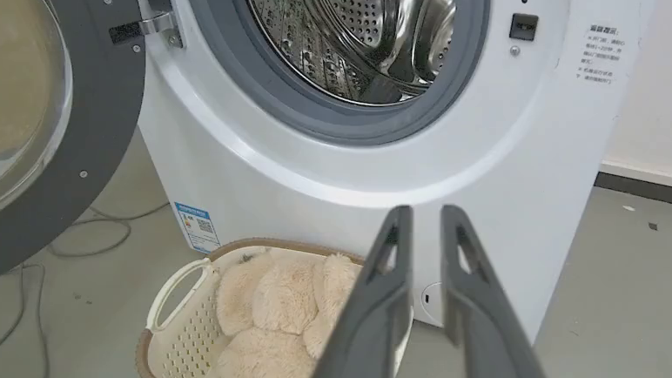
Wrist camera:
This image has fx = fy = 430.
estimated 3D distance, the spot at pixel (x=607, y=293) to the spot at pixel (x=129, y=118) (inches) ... 31
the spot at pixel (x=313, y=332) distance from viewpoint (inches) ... 21
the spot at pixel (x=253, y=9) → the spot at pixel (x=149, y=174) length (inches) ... 26
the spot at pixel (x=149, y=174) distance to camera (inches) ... 43
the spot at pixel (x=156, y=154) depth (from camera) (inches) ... 27
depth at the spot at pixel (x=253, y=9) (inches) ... 23
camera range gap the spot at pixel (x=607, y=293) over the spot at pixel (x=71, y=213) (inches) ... 6
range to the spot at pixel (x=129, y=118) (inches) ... 21
